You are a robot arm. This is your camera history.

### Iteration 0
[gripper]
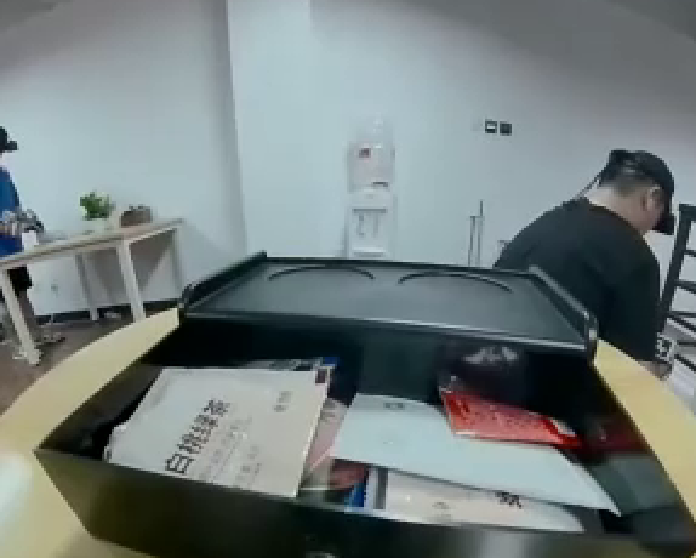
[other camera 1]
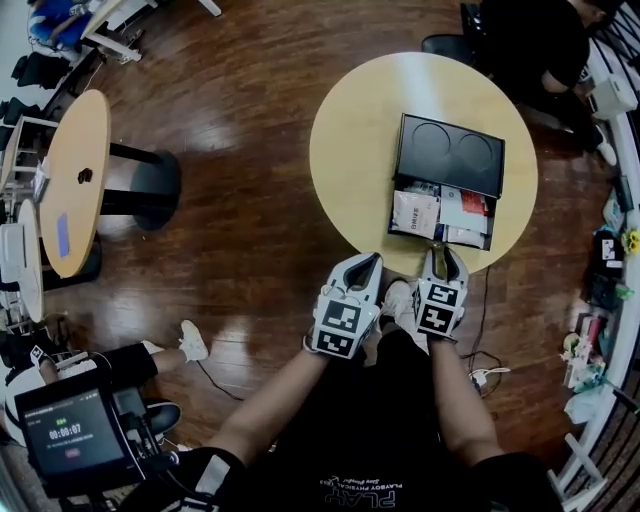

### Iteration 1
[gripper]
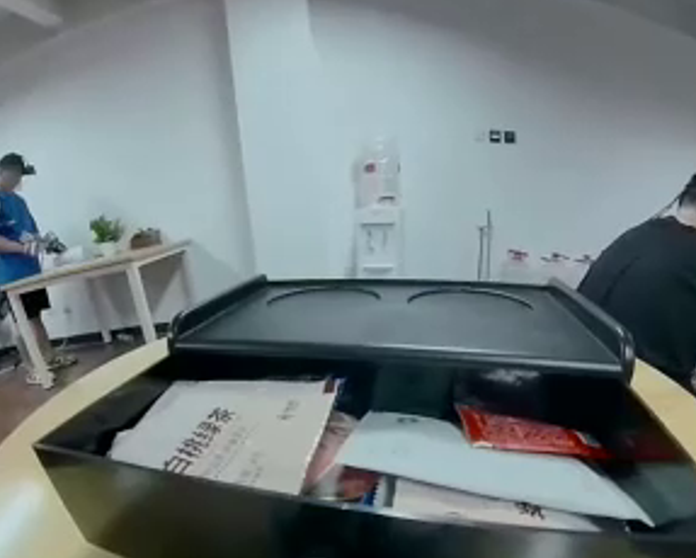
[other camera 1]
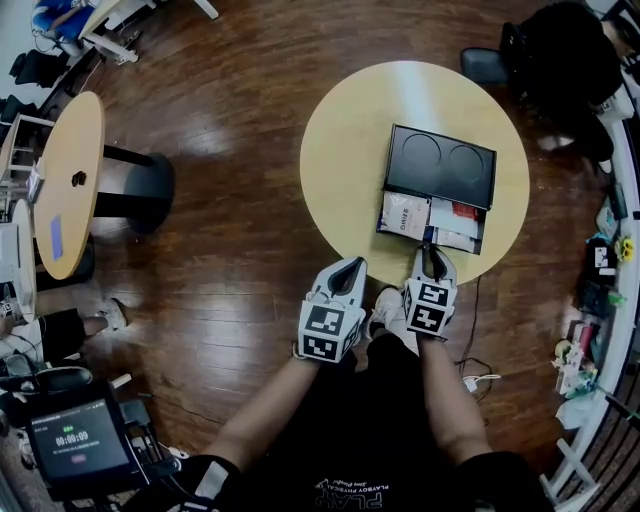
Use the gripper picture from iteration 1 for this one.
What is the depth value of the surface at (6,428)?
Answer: 1.473 m.
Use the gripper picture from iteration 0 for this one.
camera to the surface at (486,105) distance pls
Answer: 2.723 m.
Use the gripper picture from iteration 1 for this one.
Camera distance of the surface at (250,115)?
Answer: 2.507 m.
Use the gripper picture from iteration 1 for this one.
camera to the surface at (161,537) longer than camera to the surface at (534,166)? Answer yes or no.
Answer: No.
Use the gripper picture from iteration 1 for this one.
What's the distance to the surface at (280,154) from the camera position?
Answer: 2.561 m.
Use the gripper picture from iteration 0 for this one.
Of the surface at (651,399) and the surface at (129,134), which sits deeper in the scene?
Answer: The surface at (129,134).
